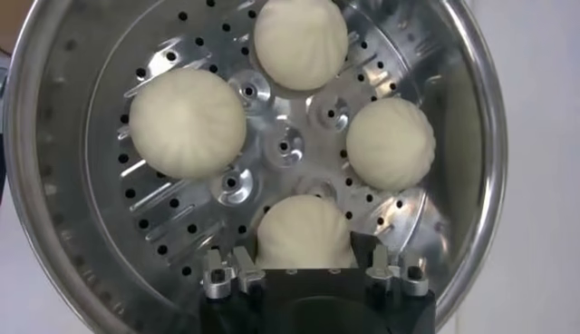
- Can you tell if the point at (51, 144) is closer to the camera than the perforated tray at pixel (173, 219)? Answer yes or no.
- Yes.
